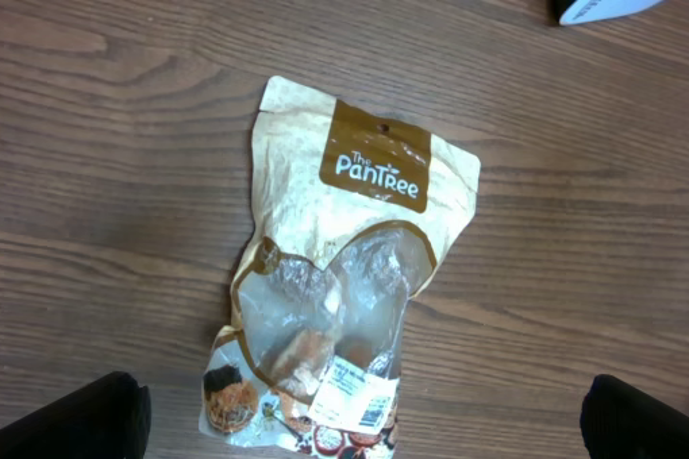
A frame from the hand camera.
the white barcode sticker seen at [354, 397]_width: 44 mm.
